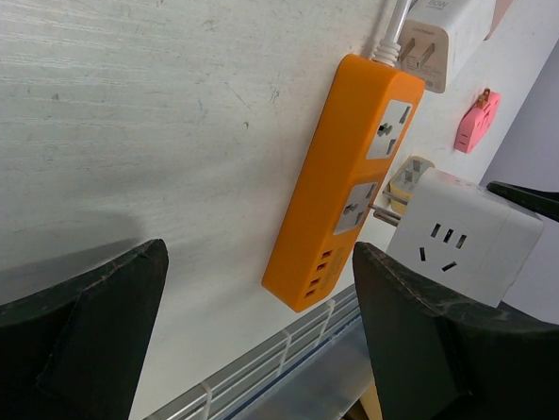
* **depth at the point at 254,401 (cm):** 36.4
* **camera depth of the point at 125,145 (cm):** 12.7
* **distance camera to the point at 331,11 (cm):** 17.0
